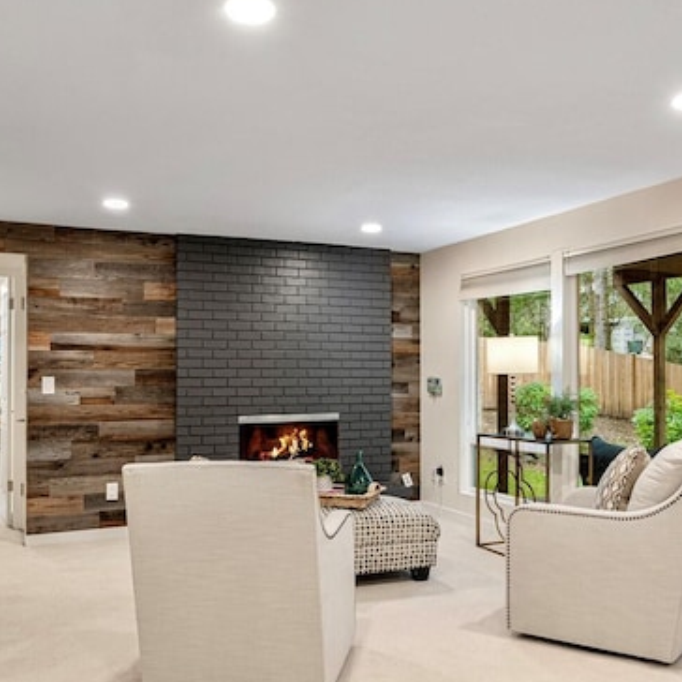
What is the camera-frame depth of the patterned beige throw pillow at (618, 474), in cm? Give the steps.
Edges: (636, 445), (605, 510)
Actual size across the line of sight ≈ 32.7 cm
Size in pixels = √((636 - 605)² + (510 - 445)²) = 72 px
Focal length ≈ 790 px
Depth = focal length · actual size / size in pixels = 790 · 32.7 / 72 = 358.8 cm
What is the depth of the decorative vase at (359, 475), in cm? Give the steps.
Edges: (361, 450), (347, 494)
Actual size across the line of sight ≈ 26.8 cm
Size in pixels = √((361 - 347)² + (494 - 450)²) = 46 px
Depth = focal length · actual size / size in pixels = 790 · 26.8 / 46 = 460.3 cm
